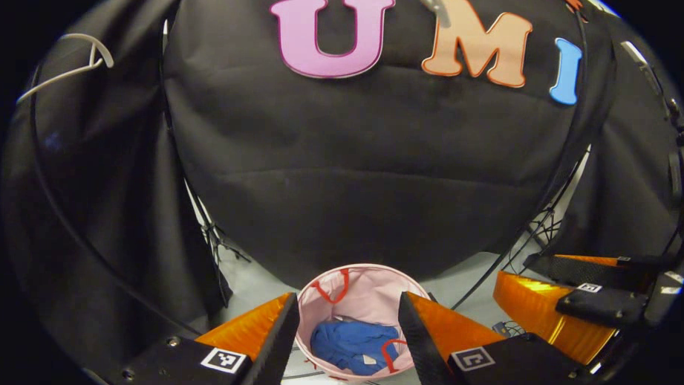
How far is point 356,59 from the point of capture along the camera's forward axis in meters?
0.472

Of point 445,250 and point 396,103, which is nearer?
point 396,103

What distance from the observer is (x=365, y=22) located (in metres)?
0.407

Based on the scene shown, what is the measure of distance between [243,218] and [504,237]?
3.145ft

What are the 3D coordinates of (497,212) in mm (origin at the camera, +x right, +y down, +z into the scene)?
(546, 77, 705)

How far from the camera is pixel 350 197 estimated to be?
2.311 ft

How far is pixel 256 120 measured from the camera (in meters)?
0.555

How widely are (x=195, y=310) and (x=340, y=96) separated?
950 millimetres

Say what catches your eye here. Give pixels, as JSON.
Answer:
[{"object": "hamper", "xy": [359, 293]}]

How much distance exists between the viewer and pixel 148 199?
0.544 metres

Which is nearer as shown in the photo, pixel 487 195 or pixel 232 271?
pixel 487 195

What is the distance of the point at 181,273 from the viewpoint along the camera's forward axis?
0.652 metres

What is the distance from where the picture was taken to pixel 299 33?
0.424 m

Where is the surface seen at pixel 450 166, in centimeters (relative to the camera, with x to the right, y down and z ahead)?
(32.3, -9.0, 65.4)

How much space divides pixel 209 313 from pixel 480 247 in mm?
1153

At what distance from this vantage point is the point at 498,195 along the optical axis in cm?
67.1

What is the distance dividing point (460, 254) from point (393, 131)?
2.140 ft

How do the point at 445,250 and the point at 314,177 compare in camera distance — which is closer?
the point at 314,177
